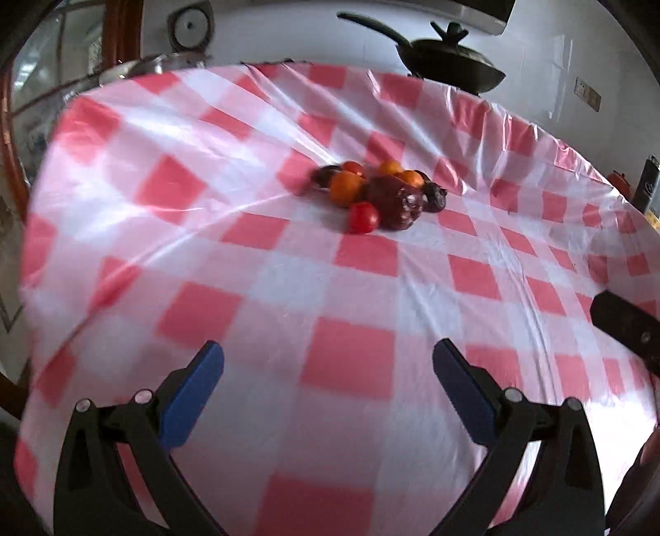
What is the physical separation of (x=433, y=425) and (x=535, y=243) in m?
0.345

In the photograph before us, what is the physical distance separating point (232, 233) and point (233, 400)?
16.4 centimetres

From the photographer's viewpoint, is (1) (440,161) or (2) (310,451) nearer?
(2) (310,451)

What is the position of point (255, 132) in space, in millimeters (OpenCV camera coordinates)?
(-85, -160, 252)

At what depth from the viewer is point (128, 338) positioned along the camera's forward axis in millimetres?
141

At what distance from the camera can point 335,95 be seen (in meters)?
0.312

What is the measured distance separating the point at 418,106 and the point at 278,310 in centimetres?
33.6

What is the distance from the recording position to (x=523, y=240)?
30.1 centimetres

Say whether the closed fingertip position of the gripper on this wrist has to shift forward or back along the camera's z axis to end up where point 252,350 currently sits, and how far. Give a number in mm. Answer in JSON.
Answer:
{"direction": "forward", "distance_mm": 23}

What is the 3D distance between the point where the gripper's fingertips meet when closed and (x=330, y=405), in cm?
4.3

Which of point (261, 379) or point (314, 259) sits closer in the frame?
point (261, 379)

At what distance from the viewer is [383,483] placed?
0.325 ft

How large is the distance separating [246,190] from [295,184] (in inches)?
2.66

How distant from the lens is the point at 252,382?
13.8 centimetres

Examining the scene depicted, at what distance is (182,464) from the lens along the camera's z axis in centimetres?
9.2

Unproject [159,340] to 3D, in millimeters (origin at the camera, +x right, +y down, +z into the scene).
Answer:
(-120, 49, 146)

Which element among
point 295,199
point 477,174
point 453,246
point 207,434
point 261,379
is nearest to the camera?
point 207,434

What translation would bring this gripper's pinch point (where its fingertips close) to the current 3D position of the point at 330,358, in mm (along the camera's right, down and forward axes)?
(1, 20, 25)

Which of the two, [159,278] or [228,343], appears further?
[159,278]

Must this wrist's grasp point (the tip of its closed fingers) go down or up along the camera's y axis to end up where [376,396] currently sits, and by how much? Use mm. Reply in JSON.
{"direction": "down", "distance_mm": 41}

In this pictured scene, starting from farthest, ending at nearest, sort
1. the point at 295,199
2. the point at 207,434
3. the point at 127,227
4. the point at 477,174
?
the point at 477,174
the point at 295,199
the point at 127,227
the point at 207,434

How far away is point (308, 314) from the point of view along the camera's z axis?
0.179 meters

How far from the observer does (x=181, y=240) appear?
22.0 centimetres

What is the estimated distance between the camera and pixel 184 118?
0.587 feet

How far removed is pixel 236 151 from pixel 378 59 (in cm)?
82.9

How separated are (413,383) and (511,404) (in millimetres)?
94

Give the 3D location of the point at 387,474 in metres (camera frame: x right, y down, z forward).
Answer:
(0.032, 0.111, 0.103)
